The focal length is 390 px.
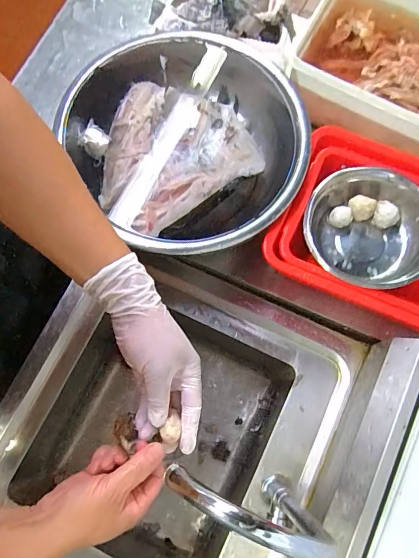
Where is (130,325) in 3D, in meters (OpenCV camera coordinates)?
(-0.081, 0.049, 0.398)

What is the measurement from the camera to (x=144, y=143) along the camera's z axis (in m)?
0.599

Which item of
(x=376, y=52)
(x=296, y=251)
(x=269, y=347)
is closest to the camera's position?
(x=296, y=251)

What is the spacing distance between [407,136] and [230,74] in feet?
0.913

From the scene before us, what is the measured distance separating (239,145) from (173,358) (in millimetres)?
350

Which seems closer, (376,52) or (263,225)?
(263,225)

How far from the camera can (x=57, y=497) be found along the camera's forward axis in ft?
1.221

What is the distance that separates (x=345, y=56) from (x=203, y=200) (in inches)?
13.89

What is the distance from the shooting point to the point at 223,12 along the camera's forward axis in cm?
68.5

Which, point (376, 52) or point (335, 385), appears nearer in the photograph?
point (335, 385)

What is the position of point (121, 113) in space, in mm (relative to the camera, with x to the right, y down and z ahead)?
(-129, -237, 595)

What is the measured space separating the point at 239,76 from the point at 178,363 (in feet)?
1.497

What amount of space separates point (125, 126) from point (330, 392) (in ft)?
1.621

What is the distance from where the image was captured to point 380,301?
0.511 meters

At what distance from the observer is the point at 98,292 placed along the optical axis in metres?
0.402

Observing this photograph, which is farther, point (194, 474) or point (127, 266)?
point (194, 474)

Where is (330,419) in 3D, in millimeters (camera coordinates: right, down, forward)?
(180, 210, 572)

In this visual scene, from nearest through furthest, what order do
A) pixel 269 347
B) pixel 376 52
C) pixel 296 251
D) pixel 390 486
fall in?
pixel 390 486 → pixel 296 251 → pixel 269 347 → pixel 376 52

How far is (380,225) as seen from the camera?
58.9 centimetres

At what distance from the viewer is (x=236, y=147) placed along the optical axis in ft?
1.963

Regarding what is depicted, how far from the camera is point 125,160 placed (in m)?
0.585

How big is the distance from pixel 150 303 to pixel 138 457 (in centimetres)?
15.7

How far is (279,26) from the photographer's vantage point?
0.704 meters
